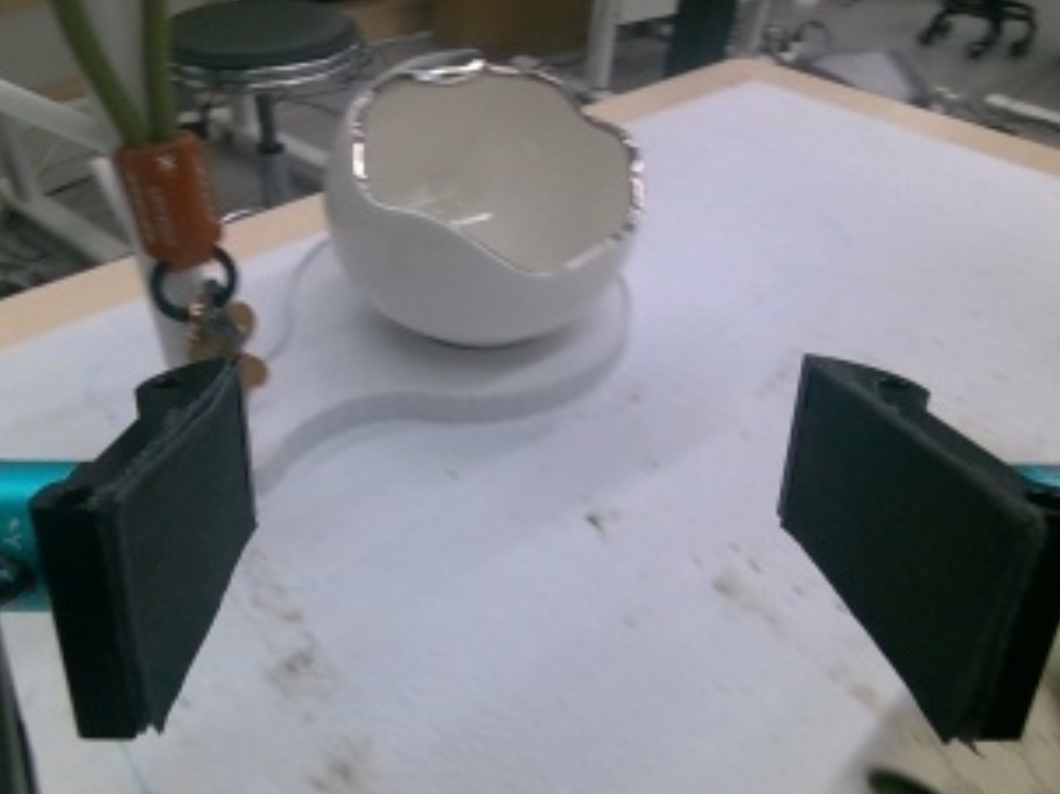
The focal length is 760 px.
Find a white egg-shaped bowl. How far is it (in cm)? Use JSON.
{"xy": [484, 180], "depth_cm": 37.0}
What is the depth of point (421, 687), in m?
0.24
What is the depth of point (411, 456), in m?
0.31
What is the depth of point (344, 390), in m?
0.32
